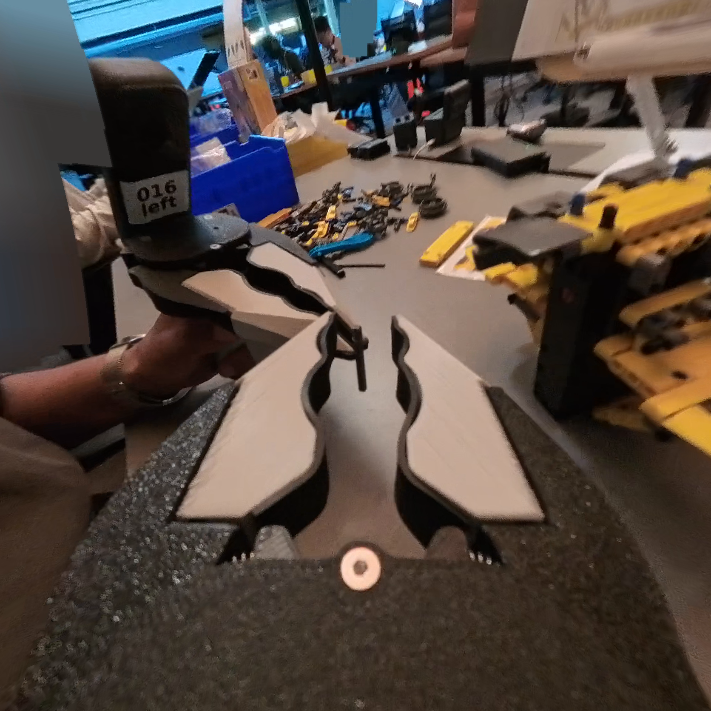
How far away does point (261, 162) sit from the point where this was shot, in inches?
That's 22.6in.

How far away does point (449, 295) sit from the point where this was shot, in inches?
That's 12.7in.

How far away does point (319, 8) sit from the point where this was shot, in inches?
That's 189.7in.

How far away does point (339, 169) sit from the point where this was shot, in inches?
That's 29.7in.

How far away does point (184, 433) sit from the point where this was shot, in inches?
That's 3.2in.

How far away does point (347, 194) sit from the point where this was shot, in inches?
That's 23.5in.

